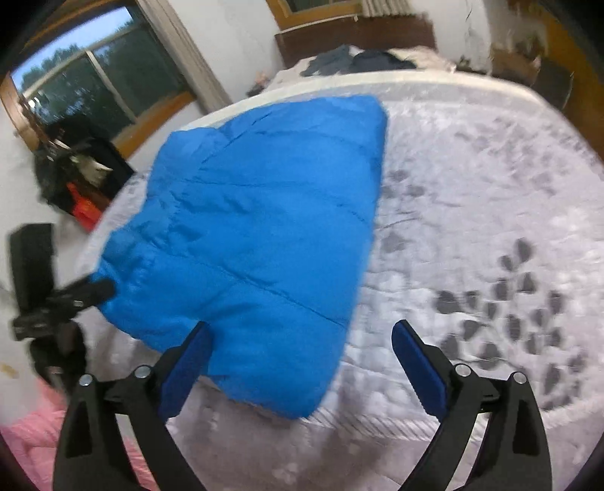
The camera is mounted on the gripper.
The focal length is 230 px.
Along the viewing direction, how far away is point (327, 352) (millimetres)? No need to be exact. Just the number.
114
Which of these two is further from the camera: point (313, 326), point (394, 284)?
point (394, 284)
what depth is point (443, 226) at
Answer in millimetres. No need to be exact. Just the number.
196
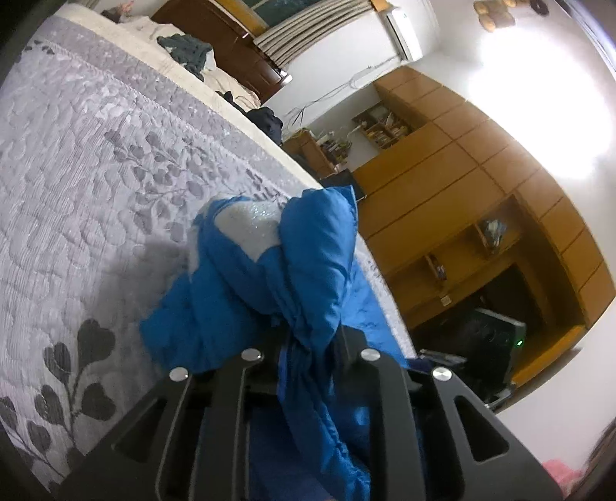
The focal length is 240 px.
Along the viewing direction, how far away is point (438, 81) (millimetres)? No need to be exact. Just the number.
2056
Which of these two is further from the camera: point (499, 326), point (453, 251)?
point (453, 251)
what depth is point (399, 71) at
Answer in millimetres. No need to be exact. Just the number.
2391
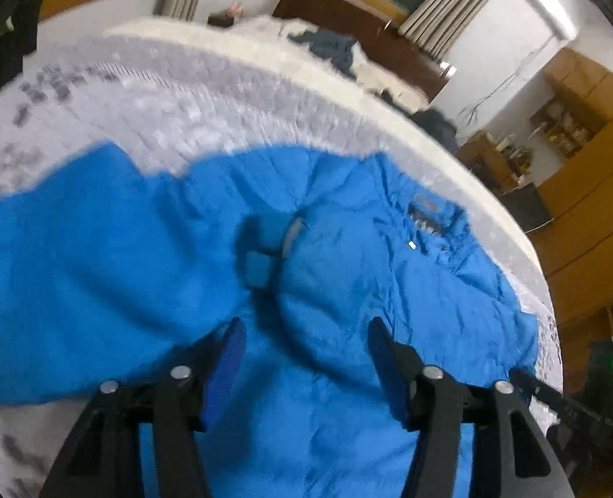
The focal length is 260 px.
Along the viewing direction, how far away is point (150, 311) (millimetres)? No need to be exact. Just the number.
102
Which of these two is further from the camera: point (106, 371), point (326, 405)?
point (326, 405)
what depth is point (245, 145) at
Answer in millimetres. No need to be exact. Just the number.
252
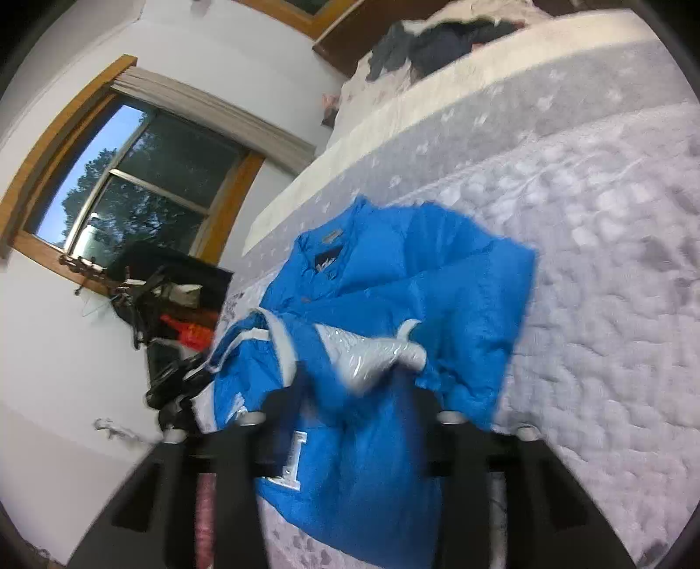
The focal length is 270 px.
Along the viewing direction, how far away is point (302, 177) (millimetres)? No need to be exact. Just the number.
706
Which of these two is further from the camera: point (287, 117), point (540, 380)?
point (287, 117)
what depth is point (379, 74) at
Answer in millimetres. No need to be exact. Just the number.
1468
